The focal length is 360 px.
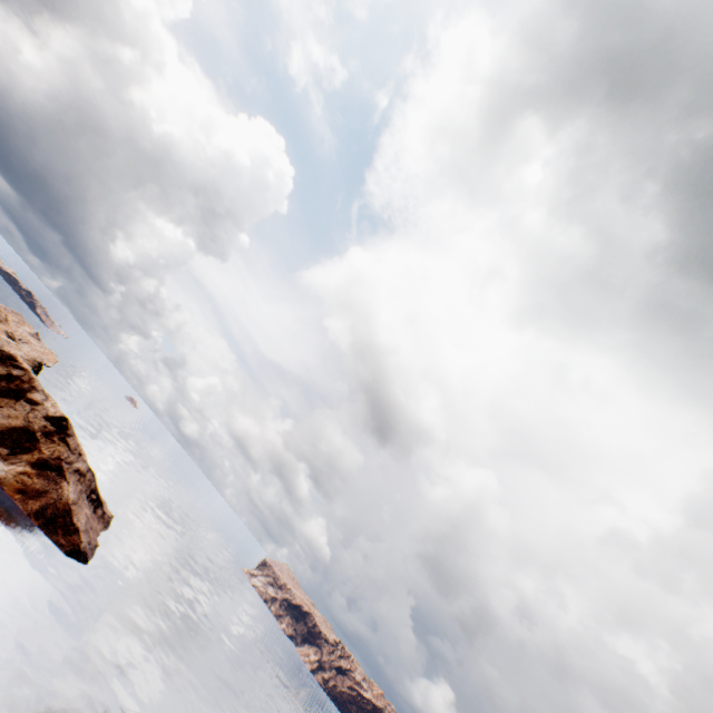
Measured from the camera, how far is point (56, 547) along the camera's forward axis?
4947cm

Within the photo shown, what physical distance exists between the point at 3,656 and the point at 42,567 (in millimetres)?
15292

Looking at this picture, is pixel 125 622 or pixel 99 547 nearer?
pixel 125 622

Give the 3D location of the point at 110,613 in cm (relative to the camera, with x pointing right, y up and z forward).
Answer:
(-3424, -3579, 4969)

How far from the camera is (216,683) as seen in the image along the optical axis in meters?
62.9

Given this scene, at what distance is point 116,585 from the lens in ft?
185

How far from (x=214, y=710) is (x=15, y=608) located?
37.9m

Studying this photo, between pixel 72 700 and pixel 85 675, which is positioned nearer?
pixel 72 700

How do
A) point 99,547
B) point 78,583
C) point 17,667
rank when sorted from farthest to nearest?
point 99,547, point 78,583, point 17,667

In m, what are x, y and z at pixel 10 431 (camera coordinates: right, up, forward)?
(-49.88, -10.84, 51.41)

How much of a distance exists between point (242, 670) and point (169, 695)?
38.0 meters

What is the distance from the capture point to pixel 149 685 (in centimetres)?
4594

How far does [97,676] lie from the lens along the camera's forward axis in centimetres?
3897

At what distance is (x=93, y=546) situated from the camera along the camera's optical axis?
186 feet

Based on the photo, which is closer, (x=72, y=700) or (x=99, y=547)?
(x=72, y=700)

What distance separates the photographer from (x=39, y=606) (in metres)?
38.8

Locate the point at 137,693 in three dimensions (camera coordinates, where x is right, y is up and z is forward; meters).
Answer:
(-26.29, -40.47, 42.81)

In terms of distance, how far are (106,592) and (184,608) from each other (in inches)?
1103

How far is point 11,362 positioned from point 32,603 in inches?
1398

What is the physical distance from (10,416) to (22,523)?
1589 cm

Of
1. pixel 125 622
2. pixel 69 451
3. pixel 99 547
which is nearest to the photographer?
pixel 125 622

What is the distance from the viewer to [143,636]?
52781mm

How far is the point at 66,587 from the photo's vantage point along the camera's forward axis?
148 feet
